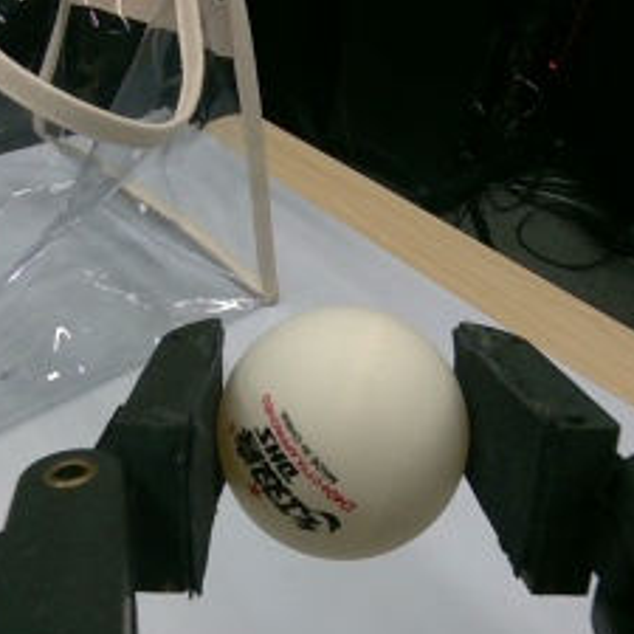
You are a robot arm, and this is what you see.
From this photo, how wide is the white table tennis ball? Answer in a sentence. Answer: The width across the white table tennis ball works out to 0.036 m.
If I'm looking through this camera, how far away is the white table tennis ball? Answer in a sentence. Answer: From the lens, the white table tennis ball is about 0.082 m away.
